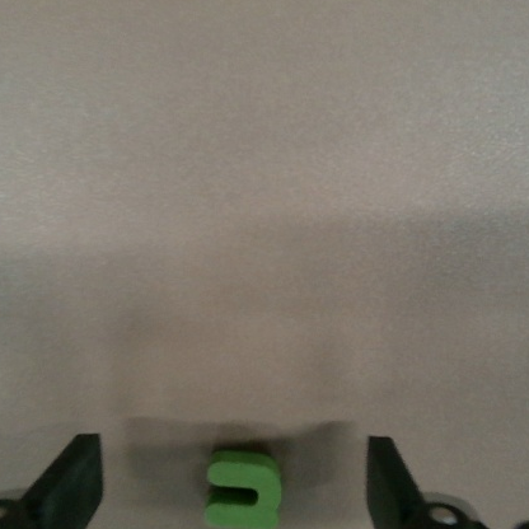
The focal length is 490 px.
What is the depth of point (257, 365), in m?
0.160
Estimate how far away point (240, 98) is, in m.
0.149
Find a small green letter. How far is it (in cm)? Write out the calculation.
Pixel: (244, 478)
Endpoints: (241, 528), (247, 452)
Span in the image = sqrt((247 - 241)**2 + (528 - 452)**2) = 76 px
Actual span ~ 2.4 cm
Distance = focal length * actual span / span in the image = 490 * 2.4 / 76 = 15.5 cm
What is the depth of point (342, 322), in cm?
15.9
